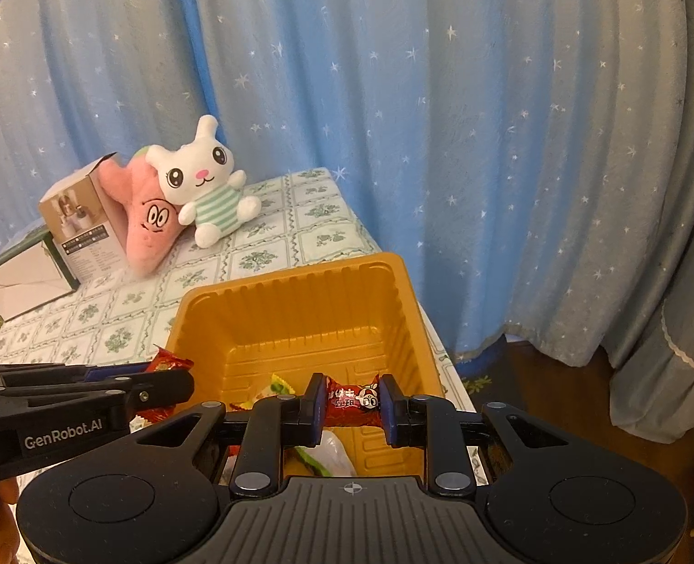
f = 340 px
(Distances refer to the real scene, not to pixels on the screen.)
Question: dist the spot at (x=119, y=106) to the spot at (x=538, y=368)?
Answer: My estimate is 58.2 in.

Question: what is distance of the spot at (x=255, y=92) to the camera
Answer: It's 21.9 in away.

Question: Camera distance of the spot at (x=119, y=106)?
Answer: Looks like 23.2 in.

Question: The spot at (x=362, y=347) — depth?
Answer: I'd estimate 12.4 in.

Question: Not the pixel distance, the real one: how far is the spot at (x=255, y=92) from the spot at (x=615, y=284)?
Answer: Roughly 39.8 in in a straight line.

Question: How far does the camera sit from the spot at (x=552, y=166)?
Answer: About 26.9 in.

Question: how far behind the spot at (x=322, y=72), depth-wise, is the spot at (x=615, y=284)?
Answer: About 6.7 in.

